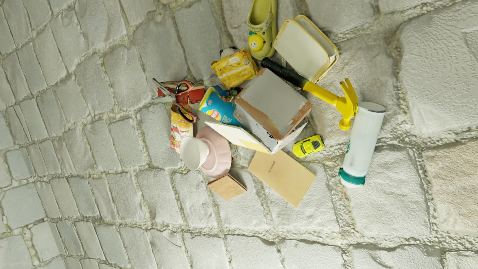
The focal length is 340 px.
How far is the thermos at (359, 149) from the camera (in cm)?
87.7
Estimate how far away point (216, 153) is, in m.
1.193
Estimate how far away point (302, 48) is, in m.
0.889
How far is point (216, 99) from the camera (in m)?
1.082
